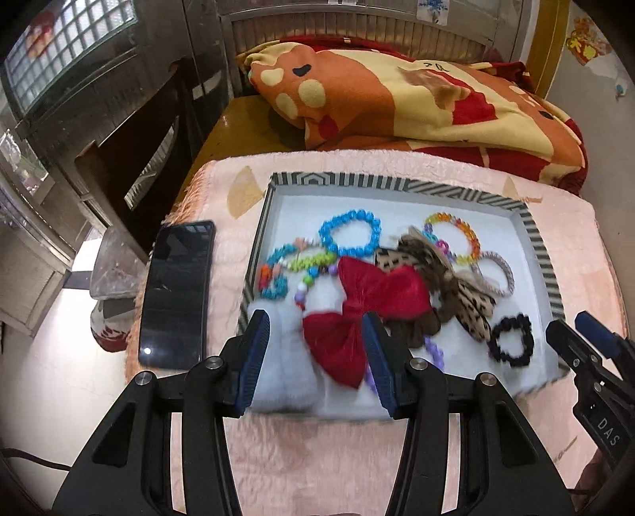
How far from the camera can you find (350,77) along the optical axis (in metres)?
0.229

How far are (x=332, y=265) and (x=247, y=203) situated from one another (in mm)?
127

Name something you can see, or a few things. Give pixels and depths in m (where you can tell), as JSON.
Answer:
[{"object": "blue bead bracelet", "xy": [349, 238]}, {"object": "red bow", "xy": [386, 291], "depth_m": 0.186}, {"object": "black scrunchie", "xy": [510, 339], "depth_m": 0.186}, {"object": "black phone", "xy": [177, 294], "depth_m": 0.213}, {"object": "rainbow bead bracelet", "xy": [453, 238]}, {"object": "striped-rim tray", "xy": [397, 185], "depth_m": 0.249}]

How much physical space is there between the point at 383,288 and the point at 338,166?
15.9 centimetres

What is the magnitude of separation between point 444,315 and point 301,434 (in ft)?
0.508

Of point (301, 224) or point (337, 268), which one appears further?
point (301, 224)

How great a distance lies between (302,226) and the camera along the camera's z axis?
25.5cm

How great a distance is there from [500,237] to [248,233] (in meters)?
0.308

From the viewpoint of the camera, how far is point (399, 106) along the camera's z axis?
23.4 centimetres

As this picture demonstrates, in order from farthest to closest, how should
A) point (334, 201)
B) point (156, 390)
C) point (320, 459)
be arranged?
point (334, 201), point (320, 459), point (156, 390)

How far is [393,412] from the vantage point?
65 mm

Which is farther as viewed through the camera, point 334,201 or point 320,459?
point 334,201

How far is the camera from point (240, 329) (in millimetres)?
168

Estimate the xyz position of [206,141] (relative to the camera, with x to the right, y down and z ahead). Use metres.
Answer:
(-0.189, -0.206, 0.363)

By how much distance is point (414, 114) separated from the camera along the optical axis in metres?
0.244

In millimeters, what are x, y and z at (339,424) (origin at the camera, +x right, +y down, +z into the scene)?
(20, 132, 164)

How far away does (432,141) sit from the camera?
0.922 ft

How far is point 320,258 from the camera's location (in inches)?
8.92
